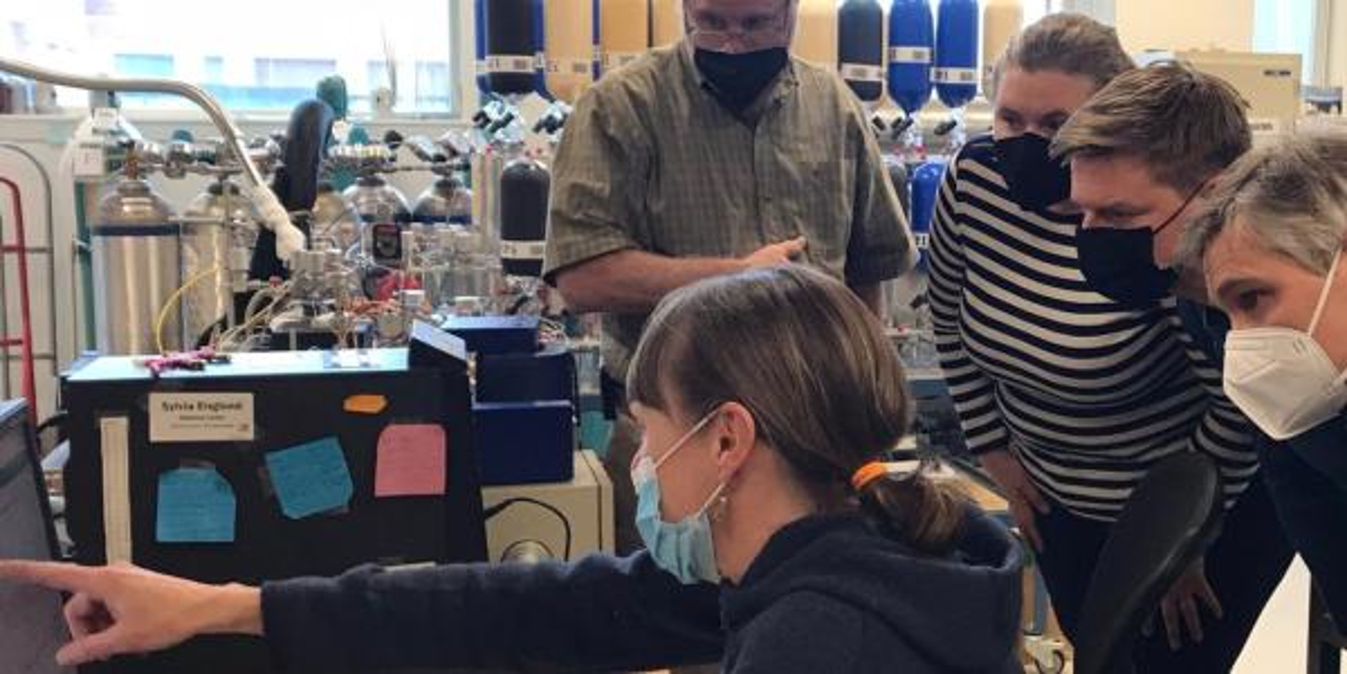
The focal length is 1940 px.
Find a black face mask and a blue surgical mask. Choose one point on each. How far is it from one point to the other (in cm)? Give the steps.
Black face mask: pixel (1128, 261), depth ≈ 187.1 cm
Blue surgical mask: pixel (674, 535), depth ≈ 153.7 cm
Gap across the image ≈ 49.5 cm
Depth gap = 187.1 - 153.7 = 33.4 cm
Total distance = √(gap across the image² + depth gap²) = √(49.5² + 33.4²) = 59.7 cm
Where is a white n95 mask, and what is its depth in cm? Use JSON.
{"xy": [1285, 376], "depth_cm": 162.3}
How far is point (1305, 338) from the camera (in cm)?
159.4
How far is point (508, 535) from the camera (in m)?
2.016
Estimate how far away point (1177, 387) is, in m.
2.028
